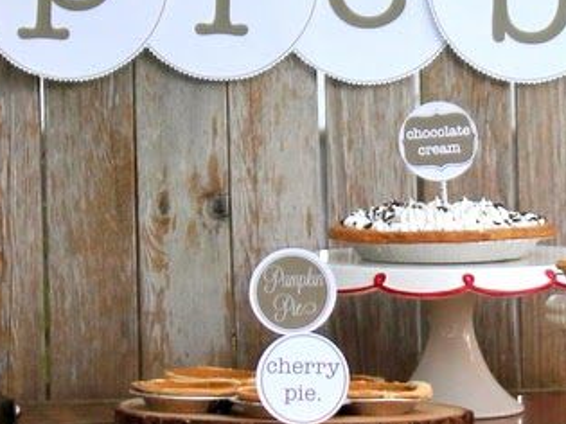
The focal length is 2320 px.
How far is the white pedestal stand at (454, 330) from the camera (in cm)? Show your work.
Endpoints: (334, 284), (565, 288)
Actual size: about 28.9 cm
Apparent size = sqrt((565 - 334)^2 + (288 - 284)^2) = 231 px
Distance from the camera = focal length * actual size / apparent size = 2320 * 28.9 / 231 = 290.3 cm
